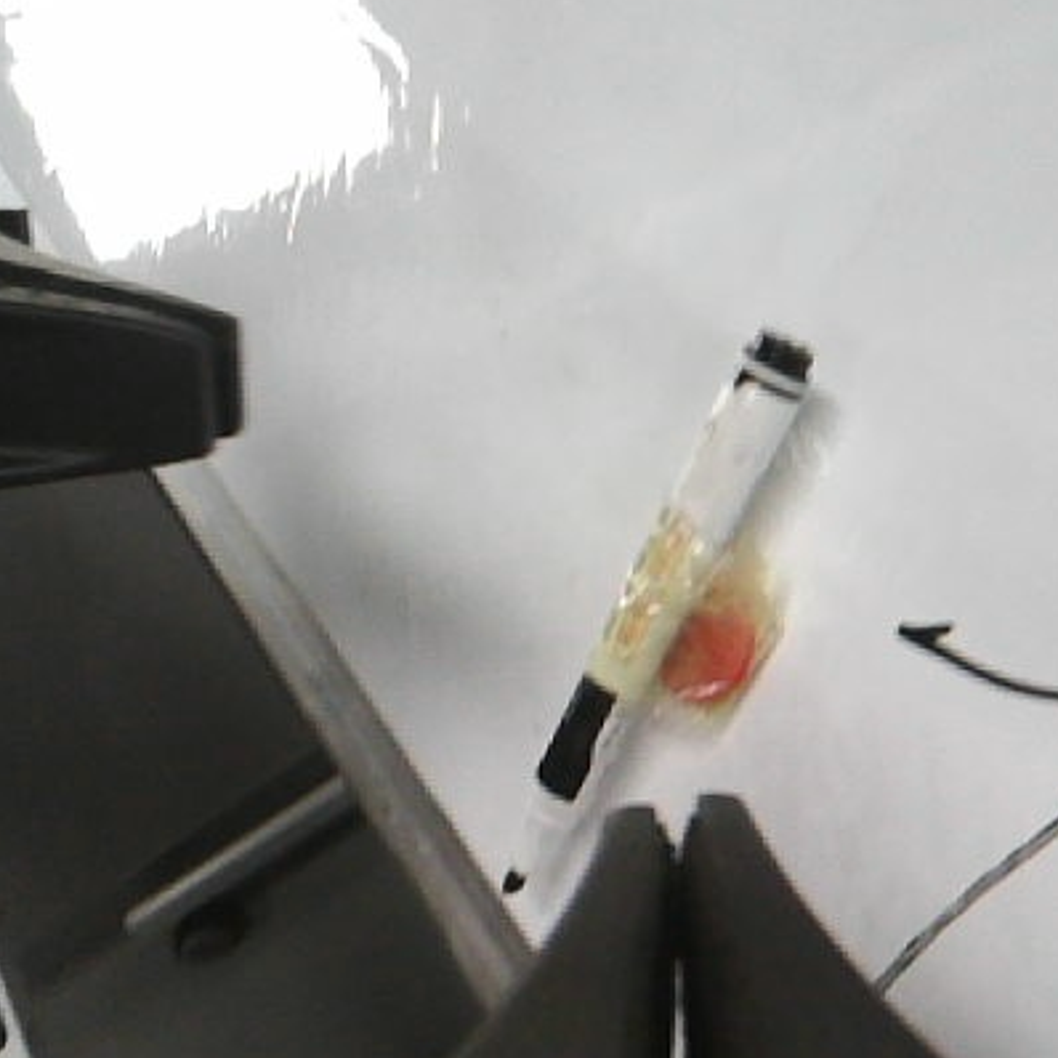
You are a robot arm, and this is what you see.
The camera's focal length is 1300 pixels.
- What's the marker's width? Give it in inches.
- Looks like 0.6 inches.
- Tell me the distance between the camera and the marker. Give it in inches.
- Roughly 10.5 inches.
